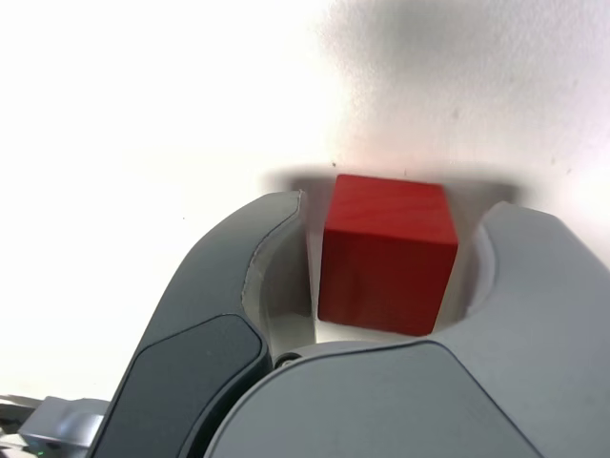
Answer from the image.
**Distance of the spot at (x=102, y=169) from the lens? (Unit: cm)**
approx. 16.3 cm

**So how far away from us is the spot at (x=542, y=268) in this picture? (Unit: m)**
approx. 0.073 m

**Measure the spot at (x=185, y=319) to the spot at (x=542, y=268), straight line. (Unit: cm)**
approx. 7.2 cm

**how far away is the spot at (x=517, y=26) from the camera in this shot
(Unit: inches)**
approx. 4.2 in

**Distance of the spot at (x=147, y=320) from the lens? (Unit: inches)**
approx. 8.5 in

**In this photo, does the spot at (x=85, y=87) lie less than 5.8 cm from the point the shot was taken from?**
no

